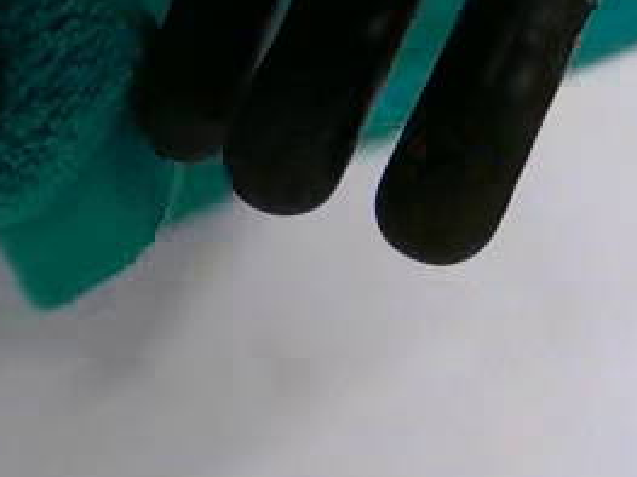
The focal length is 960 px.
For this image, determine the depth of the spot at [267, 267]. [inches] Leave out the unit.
9.6
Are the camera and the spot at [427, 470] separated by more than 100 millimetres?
yes
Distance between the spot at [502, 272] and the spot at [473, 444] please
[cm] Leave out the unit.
5.0
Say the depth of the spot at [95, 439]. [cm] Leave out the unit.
21.7
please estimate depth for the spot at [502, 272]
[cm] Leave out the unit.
28.9
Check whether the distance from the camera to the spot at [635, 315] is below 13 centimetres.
no
